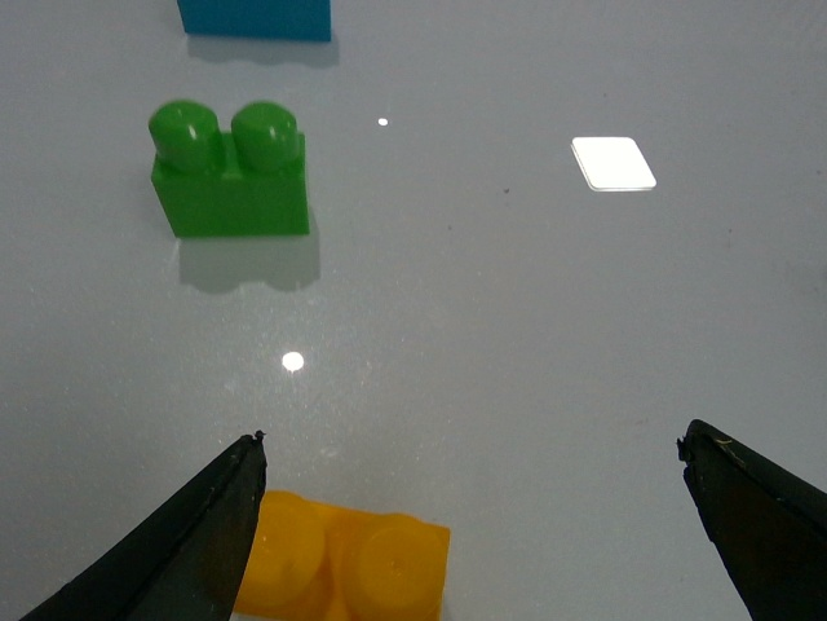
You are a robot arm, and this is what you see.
<question>Is there a green brick in this image? Yes or no?</question>
<answer>Yes</answer>
<question>Do you see a yellow block anywhere? Yes or no?</question>
<answer>Yes</answer>
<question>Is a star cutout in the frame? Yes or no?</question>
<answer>No</answer>
